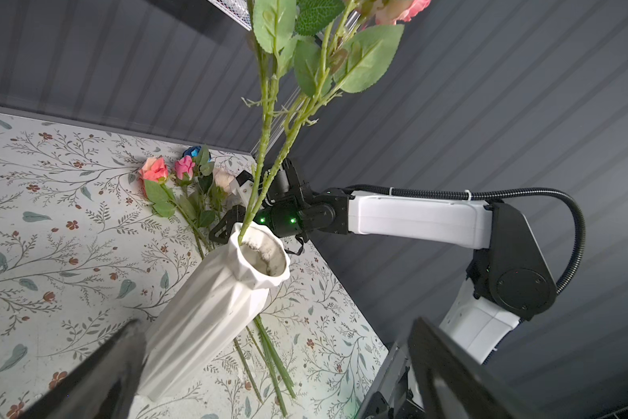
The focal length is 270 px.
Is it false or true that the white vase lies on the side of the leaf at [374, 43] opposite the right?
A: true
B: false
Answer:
A
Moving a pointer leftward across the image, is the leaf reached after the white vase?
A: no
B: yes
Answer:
A
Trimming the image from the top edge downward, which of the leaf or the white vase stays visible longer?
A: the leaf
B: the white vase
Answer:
B
